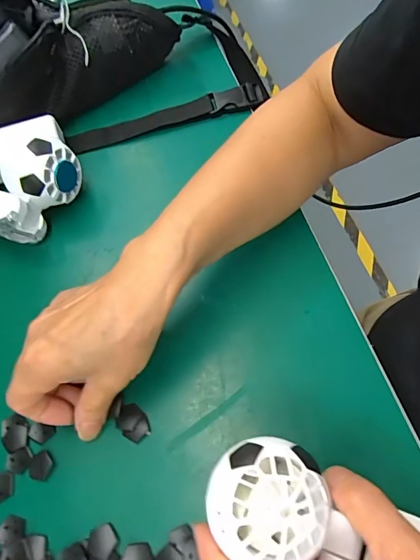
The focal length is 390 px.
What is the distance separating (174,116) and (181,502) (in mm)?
353

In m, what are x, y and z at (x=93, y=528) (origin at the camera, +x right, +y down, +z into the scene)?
(-0.074, 0.158, 0.247)

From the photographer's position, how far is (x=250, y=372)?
0.28m

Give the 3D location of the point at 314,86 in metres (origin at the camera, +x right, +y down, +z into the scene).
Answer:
(0.074, -0.135, 0.279)

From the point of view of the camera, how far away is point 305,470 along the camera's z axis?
0.621 feet

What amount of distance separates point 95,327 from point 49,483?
12.2 centimetres

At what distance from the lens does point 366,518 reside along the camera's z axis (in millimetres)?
174

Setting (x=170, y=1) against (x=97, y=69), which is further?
(x=170, y=1)

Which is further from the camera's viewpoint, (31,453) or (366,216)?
(366,216)

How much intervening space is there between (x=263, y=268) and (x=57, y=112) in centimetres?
28.6

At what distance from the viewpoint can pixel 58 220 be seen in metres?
0.37

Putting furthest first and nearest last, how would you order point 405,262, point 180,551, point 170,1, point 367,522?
point 405,262 → point 170,1 → point 180,551 → point 367,522

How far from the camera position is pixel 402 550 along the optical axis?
0.16 metres

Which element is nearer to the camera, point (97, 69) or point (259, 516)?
point (259, 516)

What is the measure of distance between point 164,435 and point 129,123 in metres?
0.32

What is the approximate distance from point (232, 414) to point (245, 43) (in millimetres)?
1791

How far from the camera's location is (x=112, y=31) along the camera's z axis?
15.91 inches

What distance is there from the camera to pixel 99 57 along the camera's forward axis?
0.41 m

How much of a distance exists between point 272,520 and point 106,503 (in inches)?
5.12

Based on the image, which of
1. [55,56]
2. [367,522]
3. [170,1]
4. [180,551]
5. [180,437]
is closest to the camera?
[367,522]

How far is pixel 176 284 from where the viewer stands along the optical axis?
0.24 meters

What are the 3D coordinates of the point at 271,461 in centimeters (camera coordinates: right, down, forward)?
(3.1, 9.0, 18.9)

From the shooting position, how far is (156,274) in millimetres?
239
